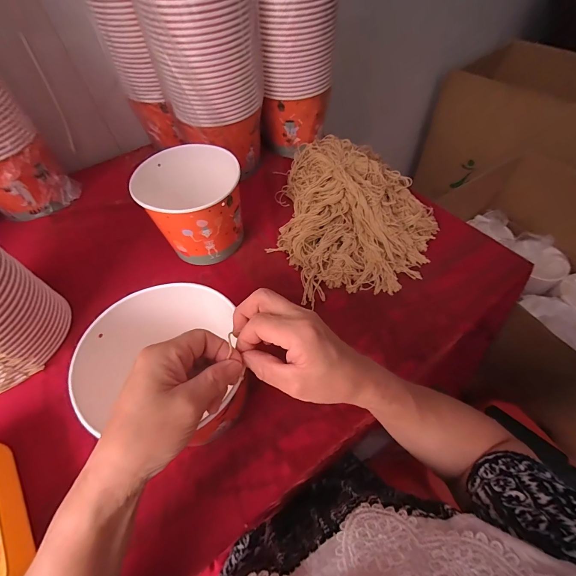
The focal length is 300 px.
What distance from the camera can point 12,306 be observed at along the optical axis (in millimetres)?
387

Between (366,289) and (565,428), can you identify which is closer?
(366,289)

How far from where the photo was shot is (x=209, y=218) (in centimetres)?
42.8

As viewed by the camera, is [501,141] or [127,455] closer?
[127,455]

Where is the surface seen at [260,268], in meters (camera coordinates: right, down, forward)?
(-0.047, -0.033, 0.504)

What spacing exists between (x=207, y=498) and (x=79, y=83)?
2.686ft

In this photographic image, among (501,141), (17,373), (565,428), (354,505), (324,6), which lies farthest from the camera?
(501,141)

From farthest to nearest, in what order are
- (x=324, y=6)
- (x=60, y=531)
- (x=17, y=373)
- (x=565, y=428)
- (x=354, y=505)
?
1. (x=565, y=428)
2. (x=324, y=6)
3. (x=17, y=373)
4. (x=354, y=505)
5. (x=60, y=531)

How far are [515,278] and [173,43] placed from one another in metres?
0.670

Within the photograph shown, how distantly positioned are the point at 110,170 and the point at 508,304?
2.939 feet

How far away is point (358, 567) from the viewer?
8.74 inches

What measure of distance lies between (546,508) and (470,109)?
143.1cm

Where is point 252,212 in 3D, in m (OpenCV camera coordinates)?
(-0.069, -0.147, 0.581)

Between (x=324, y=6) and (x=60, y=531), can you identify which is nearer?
(x=60, y=531)

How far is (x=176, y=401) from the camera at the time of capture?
20.2cm

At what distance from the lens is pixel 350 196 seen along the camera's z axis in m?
0.508

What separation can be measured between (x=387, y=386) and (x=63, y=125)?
0.810 meters

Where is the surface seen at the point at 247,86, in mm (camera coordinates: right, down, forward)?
(-71, -351, 517)

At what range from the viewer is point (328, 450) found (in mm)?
360

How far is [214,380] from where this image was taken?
0.230 meters

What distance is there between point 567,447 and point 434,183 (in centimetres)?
131.3

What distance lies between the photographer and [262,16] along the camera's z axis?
1.580 ft

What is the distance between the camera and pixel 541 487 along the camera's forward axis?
246 mm
